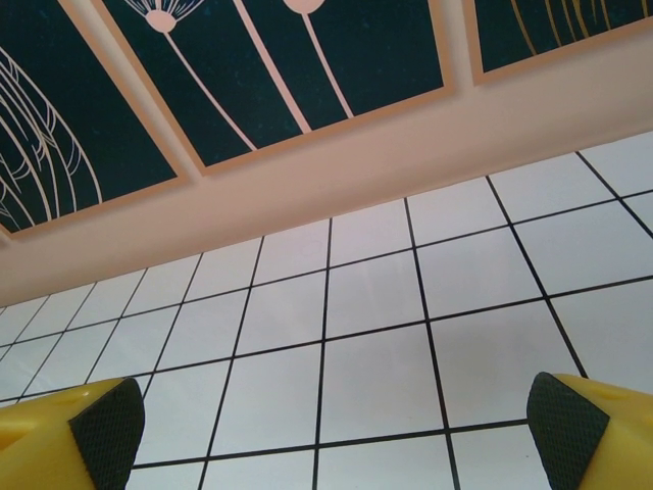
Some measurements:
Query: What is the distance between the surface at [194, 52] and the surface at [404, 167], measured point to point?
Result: Just about 0.277m.
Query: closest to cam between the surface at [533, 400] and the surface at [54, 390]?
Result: I'd say the surface at [533, 400].
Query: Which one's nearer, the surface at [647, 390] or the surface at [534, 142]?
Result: The surface at [647, 390] is the nearer one.
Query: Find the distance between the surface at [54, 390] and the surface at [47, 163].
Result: Close to 0.292m.
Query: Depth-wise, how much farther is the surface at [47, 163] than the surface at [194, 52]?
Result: 0.098m farther.
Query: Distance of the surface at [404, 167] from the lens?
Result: 0.509m, roughly.
